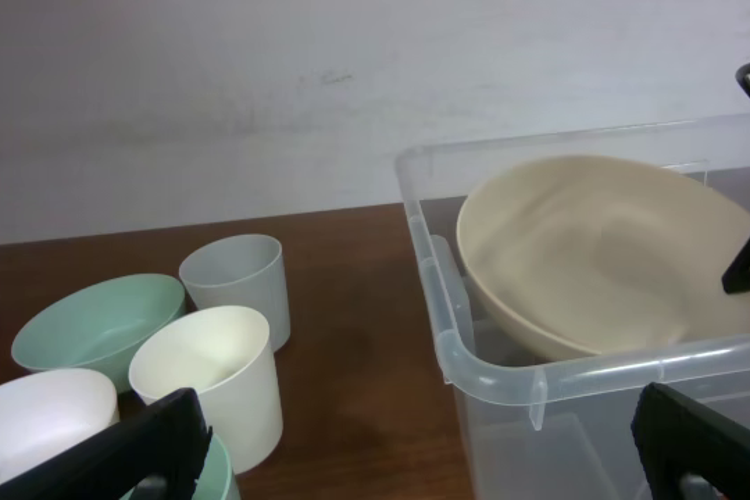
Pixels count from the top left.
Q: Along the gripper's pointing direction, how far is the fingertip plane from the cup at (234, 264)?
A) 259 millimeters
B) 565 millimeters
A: A)
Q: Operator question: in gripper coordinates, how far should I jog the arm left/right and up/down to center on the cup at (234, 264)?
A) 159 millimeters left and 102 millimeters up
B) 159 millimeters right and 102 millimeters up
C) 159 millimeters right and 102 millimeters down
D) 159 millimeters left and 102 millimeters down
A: D)
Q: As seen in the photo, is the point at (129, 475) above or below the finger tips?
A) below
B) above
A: A)
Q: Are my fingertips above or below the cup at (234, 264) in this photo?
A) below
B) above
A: A)
